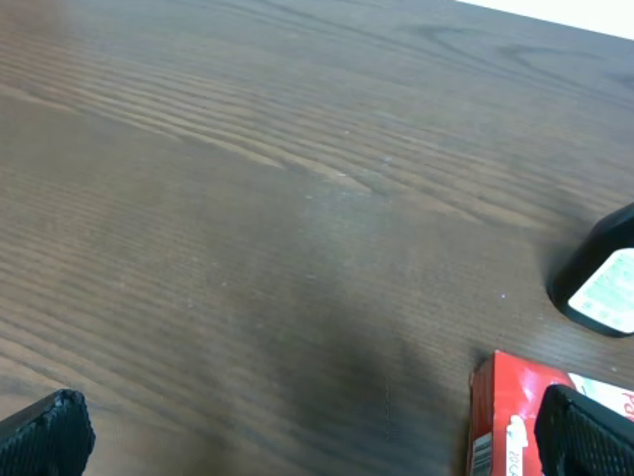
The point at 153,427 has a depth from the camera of 20.3 centimeters.
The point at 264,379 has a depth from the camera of 22.3 centimeters.
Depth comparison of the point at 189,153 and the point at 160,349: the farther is the point at 189,153.
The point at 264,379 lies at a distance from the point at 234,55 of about 29.6 centimeters.
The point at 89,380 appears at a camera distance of 21.2 centimeters.
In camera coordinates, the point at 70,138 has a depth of 31.6 centimeters.
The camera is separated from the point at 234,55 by 40.9 centimeters.
